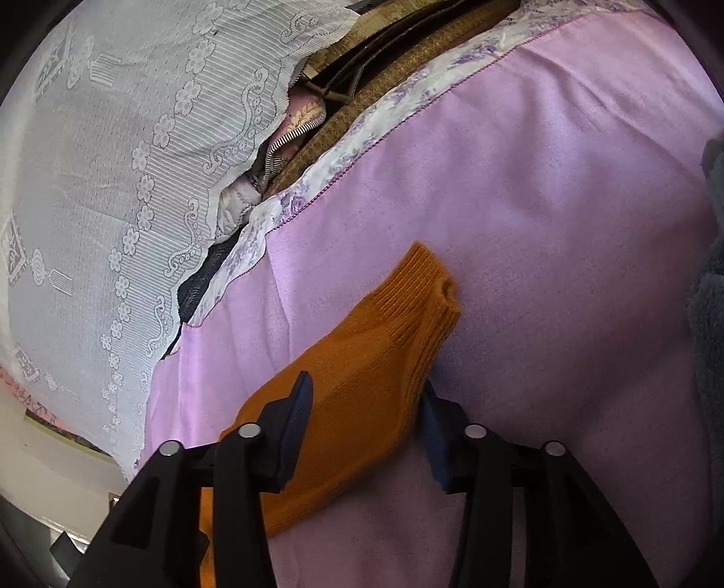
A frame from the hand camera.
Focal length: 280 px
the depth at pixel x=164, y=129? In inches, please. ~10.2 inches
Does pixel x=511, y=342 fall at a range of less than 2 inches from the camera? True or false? false
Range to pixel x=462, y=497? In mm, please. ~79 millimeters
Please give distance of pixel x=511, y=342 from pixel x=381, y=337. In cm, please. ~5.4 centimeters
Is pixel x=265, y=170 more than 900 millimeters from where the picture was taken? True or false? false
